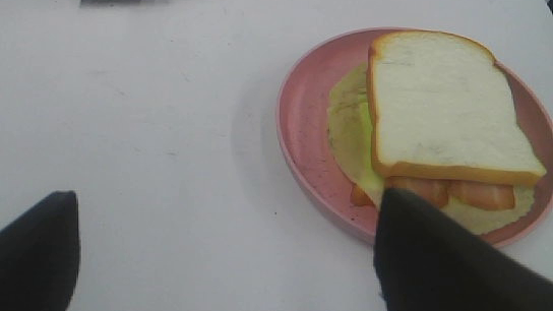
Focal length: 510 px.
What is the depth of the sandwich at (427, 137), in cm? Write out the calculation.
Physical size ≈ 13.4 cm
Edge pixels: (344, 173), (512, 101)
Apparent size = √((512 - 344)² + (173 - 101)²) = 183 px
Distance from the camera = focal length · physical size / apparent size = 510 · 13.4 / 183 = 37.3 cm
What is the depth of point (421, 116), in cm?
37.2
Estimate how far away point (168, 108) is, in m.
0.451
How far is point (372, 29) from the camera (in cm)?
45.9
